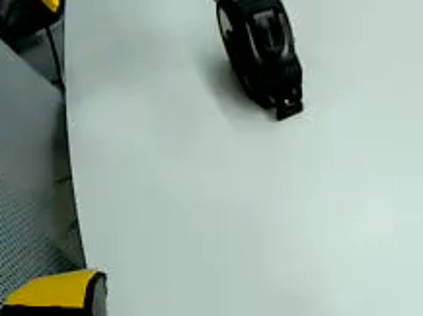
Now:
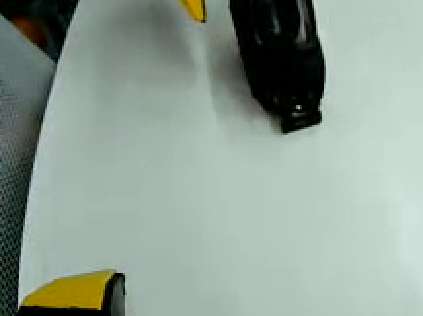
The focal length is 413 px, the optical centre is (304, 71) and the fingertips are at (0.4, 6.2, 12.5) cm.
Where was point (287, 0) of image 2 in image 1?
[275, 25]
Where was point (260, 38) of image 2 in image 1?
[258, 54]
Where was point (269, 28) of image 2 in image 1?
[267, 46]
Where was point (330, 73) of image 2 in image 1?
[303, 76]
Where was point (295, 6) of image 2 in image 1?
[280, 29]
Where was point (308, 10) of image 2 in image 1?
[288, 32]
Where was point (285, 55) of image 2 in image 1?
[274, 65]
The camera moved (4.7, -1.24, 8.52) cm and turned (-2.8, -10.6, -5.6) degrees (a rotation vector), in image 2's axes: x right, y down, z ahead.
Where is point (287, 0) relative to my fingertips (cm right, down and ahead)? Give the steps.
Same point in image 1: (275, 25)
Lens distortion: small
With the camera's turn undone = (275, 25) rotated by (2.8, 10.6, 5.6) degrees = (357, 5)
Shift in x = 357 − 287 = 70 px
Pixels from centre = 357 − 304 = 53 px
Depth = (focal length × move right − pixels from centre × move ahead) / shift = (413 × 4.7 − 53 × 8.52) / 70 = (1941.1 − 451.56) / 70 = 1489.54 / 70 = 21.3 cm
Right of the camera = (x − centre x) × depth / focal length = (287 − 304) × 21.3 / 413 = -0.9 cm
Down from the camera = (y − centre y) × depth / focal length = (0 − 71) × 21.3 / 413 = -3.7 cm
From the fingertips = (right, down, depth) − fingertips = (-0.9, -3.7, 21.3) − (0.4, 6.2, 12.5) = (-1.3, -9.9, 8.8) cm
Would the fingertips close on that exact spot? no
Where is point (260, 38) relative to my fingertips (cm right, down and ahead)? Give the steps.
Same point in image 1: (258, 54)
Lens distortion: small
With the camera's turn undone = (258, 54) rotated by (2.8, 10.6, 5.6) degrees = (337, 33)
Shift in x = 337 − 260 = 77 px
Pixels from centre = 337 − 304 = 33 px
Depth = (focal length × move right − pixels from centre × move ahead) / shift = (413 × 4.7 − 33 × 8.52) / 77 = (1941.1 − 281.16) / 77 = 1659.94 / 77 = 21.6 cm
Right of the camera = (x − centre x) × depth / focal length = (260 − 304) × 21.6 / 413 = -2.3 cm
Down from the camera = (y − centre y) × depth / focal length = (38 − 71) × 21.6 / 413 = -1.7 cm
From the fingertips = (right, down, depth) − fingertips = (-2.3, -1.7, 21.6) − (0.4, 6.2, 12.5) = (-2.7, -7.9, 9.1) cm
Would the fingertips close on that exact spot? no
